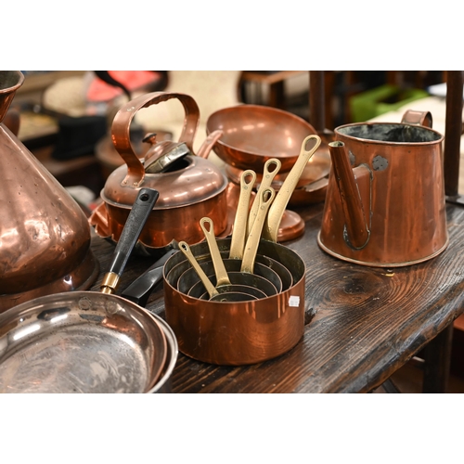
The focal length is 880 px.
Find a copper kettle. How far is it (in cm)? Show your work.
Pixel: (167, 177)
Edges: (163, 92), (163, 248)
Size in pixels = 248 - 92 = 156 px
True size ~ 23.0 cm
Distance from the camera = focal length * true size / size in pixels = 880 * 23.0 / 156 = 129.7 cm
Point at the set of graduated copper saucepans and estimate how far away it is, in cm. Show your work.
Pixel: (241, 279)
Edges: (210, 361), (312, 135)
Size in pixels = sqrt((312 - 210)**2 + (361 - 135)**2) = 248 px
True size ~ 32.3 cm
Distance from the camera = focal length * true size / size in pixels = 880 * 32.3 / 248 = 114.6 cm
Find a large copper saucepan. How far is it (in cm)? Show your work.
Pixel: (241, 317)
Edges: (204, 360), (319, 139)
Size in pixels = sqrt((319 - 204)**2 + (360 - 139)**2) = 249 px
True size ~ 31.0 cm
Distance from the camera = focal length * true size / size in pixels = 880 * 31.0 / 249 = 109.6 cm
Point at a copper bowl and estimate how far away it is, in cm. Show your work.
Pixel: (258, 135)
Edges: (206, 131), (316, 133)
Size in pixels = sqrt((316 - 206)**2 + (133 - 131)**2) = 110 px
True size ~ 19.9 cm
Distance from the camera = focal length * true size / size in pixels = 880 * 19.9 / 110 = 159.2 cm
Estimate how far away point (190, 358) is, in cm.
112.6
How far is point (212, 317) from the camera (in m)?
1.08
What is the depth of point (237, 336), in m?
1.08
